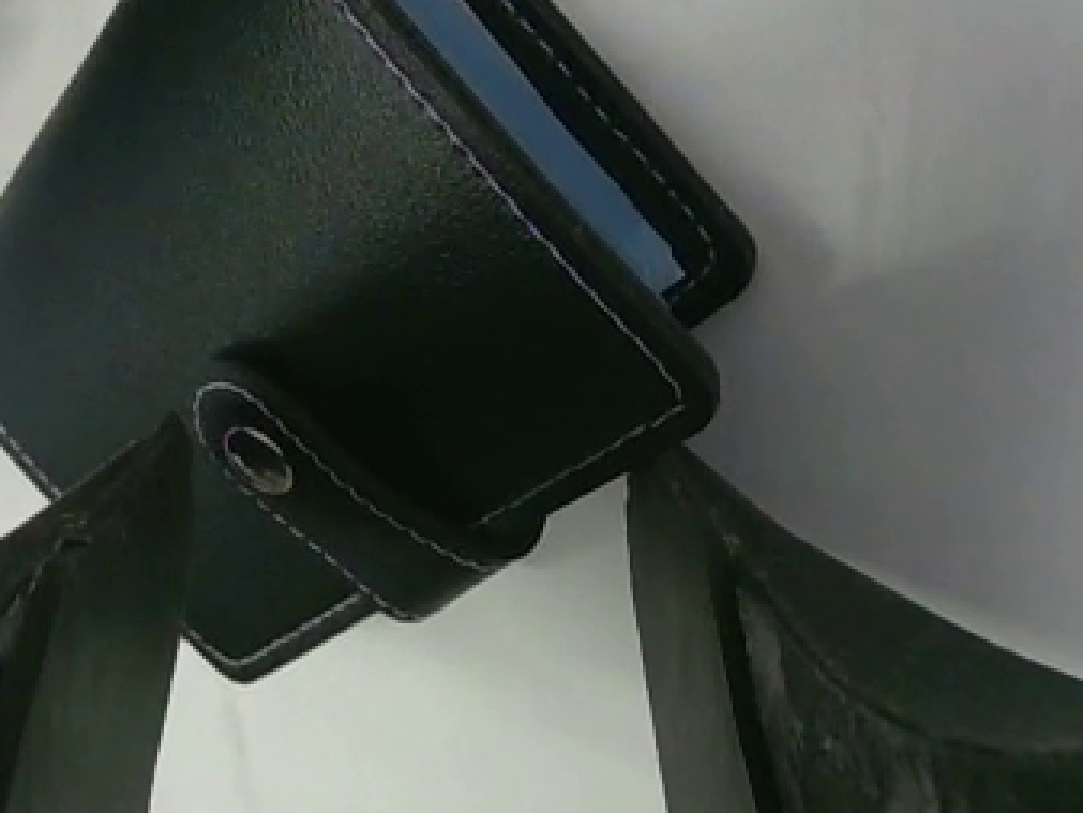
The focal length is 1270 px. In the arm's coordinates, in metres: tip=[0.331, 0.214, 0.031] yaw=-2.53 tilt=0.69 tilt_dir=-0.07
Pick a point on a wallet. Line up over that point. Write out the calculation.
Wallet: at (339, 207)
Spot straight below the gripper: (407, 459)
Error right in the image: about -0.002 m
Error up in the image: about 0.034 m
Image right, in the arm's axes = (cos(yaw), sin(yaw)) = (cos(-2.53), sin(-2.53)) = (-0.819, -0.574)
Image up, in the arm's axes = (-sin(yaw), cos(yaw)) = (0.574, -0.819)
Move = error right * image right + error up * image up = -0.002 * (-0.819, -0.574) + 0.034 * (0.574, -0.819) = (0.021, -0.027) m
Target = tip + move = (0.331, 0.214) + (0.021, -0.027) = (0.352, 0.187) m
Length of the move = sqrt(0.021^2 + (-0.027)^2) = 0.034 m
Already lined up (within 0.02 m)? 0.034 >= 0.02, so no
